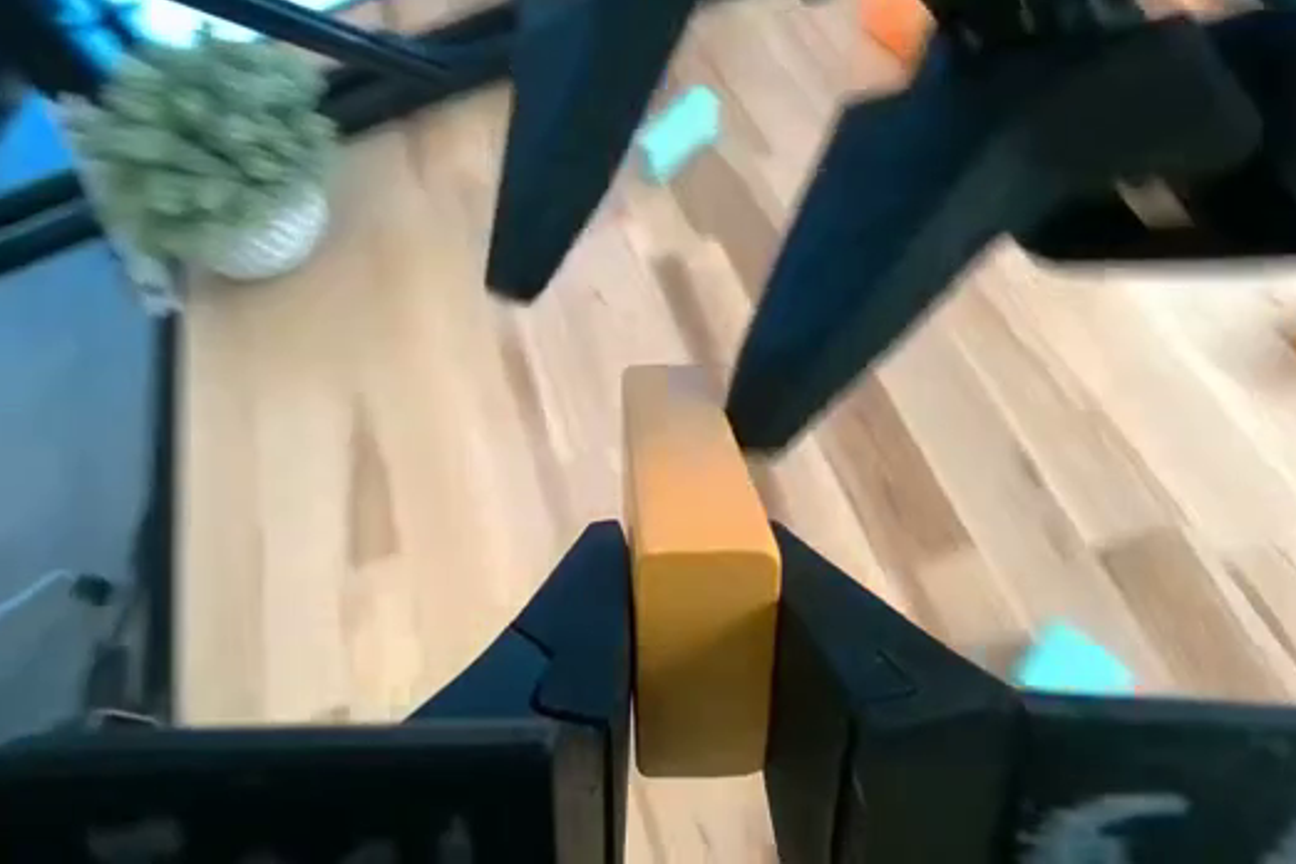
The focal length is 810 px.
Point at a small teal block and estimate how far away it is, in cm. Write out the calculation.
Position in the image: (1066, 666)
Endpoints: (1027, 655), (1121, 662)
Span in the image = √((1121 - 1027)² + (662 - 655)²) = 94 px
True span ≈ 3.5 cm
Distance from the camera = focal length · true span / span in the image = 810 · 3.5 / 94 = 30.2 cm
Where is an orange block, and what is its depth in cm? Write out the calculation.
Position in the image: (706, 562)
Endpoints: (635, 574), (779, 567)
Span in the image = √((779 - 635)² + (574 - 567)²) = 144 px
True span ≈ 1.5 cm
Distance from the camera = focal length · true span / span in the image = 810 · 1.5 / 144 = 8.4 cm
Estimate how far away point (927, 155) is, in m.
0.116
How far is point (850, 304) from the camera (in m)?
0.109
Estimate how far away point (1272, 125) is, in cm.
12.0
